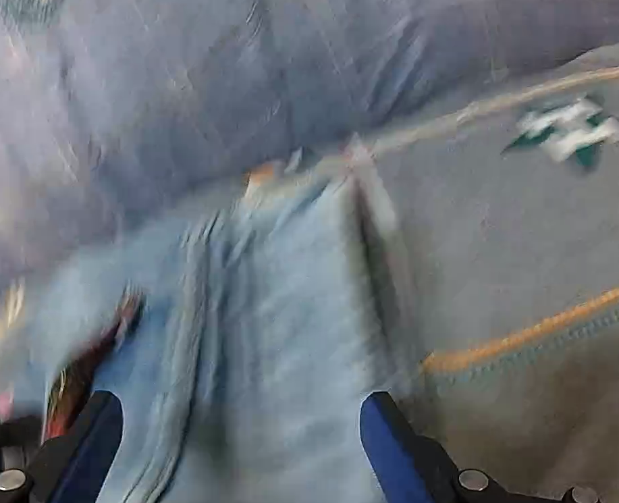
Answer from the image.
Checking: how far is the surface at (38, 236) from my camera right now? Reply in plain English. As far as I can tell, the surface at (38, 236) is 459mm from the camera.
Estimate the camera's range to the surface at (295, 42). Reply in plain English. Seen from the camera, the surface at (295, 42) lies at a depth of 342mm.
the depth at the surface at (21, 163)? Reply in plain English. The distance between the lens and the surface at (21, 163) is 408mm.
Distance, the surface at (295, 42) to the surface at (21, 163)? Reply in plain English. In the real scene, the surface at (295, 42) and the surface at (21, 163) are separated by 345mm, point to point.
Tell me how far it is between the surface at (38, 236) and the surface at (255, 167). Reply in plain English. The Euclidean distance from the surface at (38, 236) to the surface at (255, 167) measures 301mm.
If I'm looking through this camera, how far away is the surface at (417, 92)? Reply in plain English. The camera is separated from the surface at (417, 92) by 366mm.
